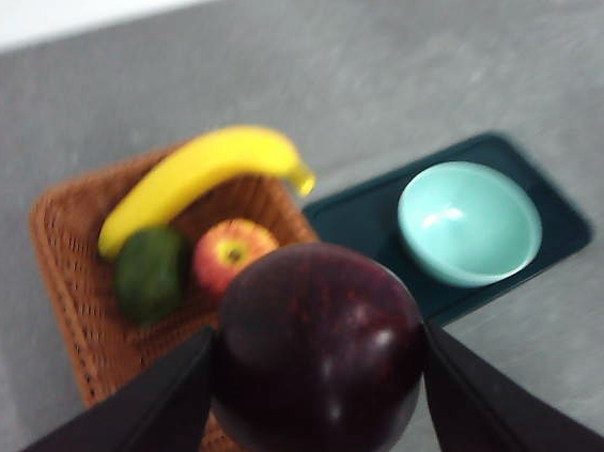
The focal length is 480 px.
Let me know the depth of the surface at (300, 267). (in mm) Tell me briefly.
Its depth is about 116 mm.
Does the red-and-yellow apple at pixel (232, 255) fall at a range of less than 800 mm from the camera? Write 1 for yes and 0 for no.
1
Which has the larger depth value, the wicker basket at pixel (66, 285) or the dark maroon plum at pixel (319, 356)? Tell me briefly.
It's the wicker basket.
